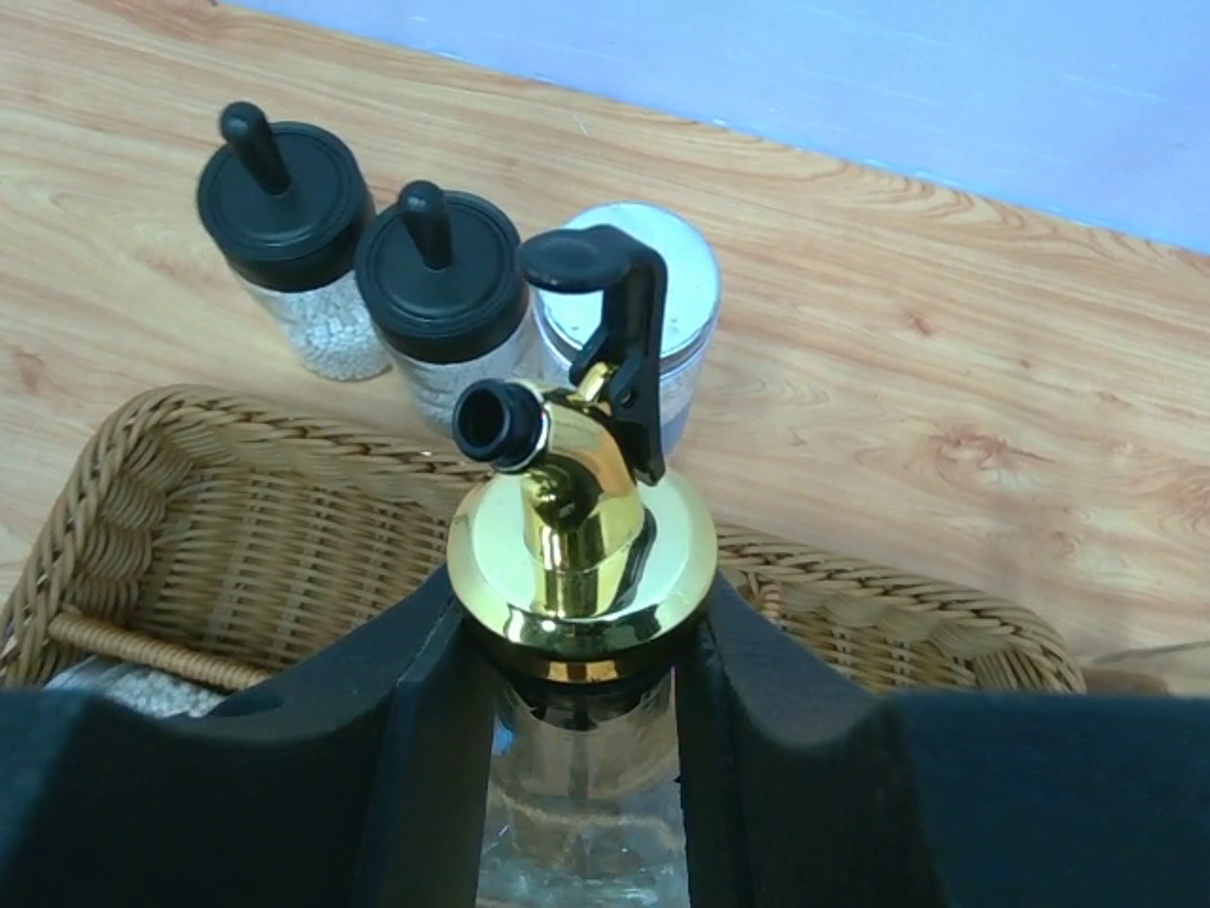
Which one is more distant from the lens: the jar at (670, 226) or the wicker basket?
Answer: wicker basket
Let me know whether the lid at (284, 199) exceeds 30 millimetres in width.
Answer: Yes
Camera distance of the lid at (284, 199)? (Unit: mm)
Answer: 298
